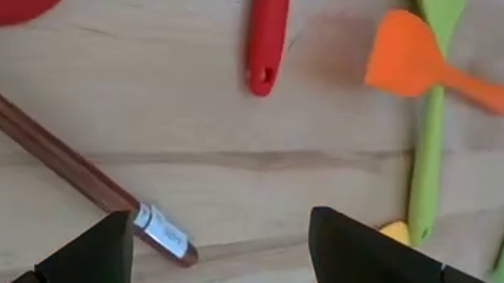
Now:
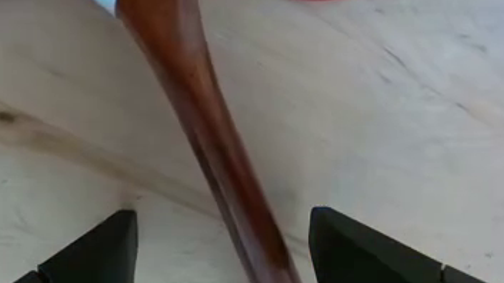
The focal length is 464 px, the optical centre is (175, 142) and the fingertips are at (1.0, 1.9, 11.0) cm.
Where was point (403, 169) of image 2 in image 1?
[132, 84]
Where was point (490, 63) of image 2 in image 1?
[148, 11]
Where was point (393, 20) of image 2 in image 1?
[81, 12]
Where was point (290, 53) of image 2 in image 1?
[29, 54]
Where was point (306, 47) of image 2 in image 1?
[38, 45]
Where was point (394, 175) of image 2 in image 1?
[124, 90]
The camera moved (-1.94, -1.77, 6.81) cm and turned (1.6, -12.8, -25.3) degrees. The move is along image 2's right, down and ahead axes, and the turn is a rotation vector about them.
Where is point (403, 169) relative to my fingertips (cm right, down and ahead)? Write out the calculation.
Same point in image 1: (132, 84)
Lens distortion: small
Without the rotation = (132, 84) rotated by (-1.6, 12.8, 25.3) degrees = (259, 106)
Parallax in x = 259 − 403 = -144 px
Pixels from centre = 259 − 175 = 84 px
Depth = (focal length × move right − pixels from centre × move ahead) ÷ parallax = (464 × (-1.94) − 84 × 6.81) ÷ (-144) = (-900.16 − 572.04) ÷ (-144) = -1472.2 ÷ (-144) = 10.2 cm
Right of the camera = (x − centre x) × depth ÷ focal length = (403 − 175) × 10.2 ÷ 464 = 5.0 cm
Down from the camera = (y − centre y) × depth ÷ focal length = (169 − 142) × 10.2 ÷ 464 = 0.6 cm
Offset = (right, down, depth) − fingertips = (5.0, 0.6, 10.2) − (1.0, 1.9, 11.0) = (4.0, -1.3, -0.8) cm
Between the fingers? maybe
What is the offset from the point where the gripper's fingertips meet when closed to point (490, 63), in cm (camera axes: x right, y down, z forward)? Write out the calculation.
Same point in image 1: (148, 11)
Lens distortion: small
Without the rotation = (148, 11) rotated by (-1.6, 12.8, 25.3) degrees = (306, 45)
Parallax in x = 306 − 490 = -184 px
Pixels from centre = 306 − 175 = 131 px
Depth = (focal length × move right − pixels from centre × move ahead) ÷ parallax = (464 × (-1.94) − 131 × 6.81) ÷ (-184) = (-900.16 − 892.11) ÷ (-184) = -1792.27 ÷ (-184) = 9.7 cm
Right of the camera = (x − centre x) × depth ÷ focal length = (490 − 175) × 9.7 ÷ 464 = 6.6 cm
Down from the camera = (y − centre y) × depth ÷ focal length = (63 − 142) × 9.7 ÷ 464 = -1.7 cm
Offset = (right, down, depth) − fingertips = (6.6, -1.7, 9.7) − (1.0, 1.9, 11.0) = (5.6, -3.6, -1.3) cm
Between the fingers? no
